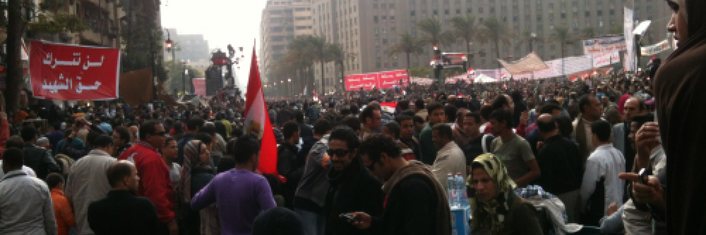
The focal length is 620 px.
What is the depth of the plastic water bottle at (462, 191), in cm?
522.1
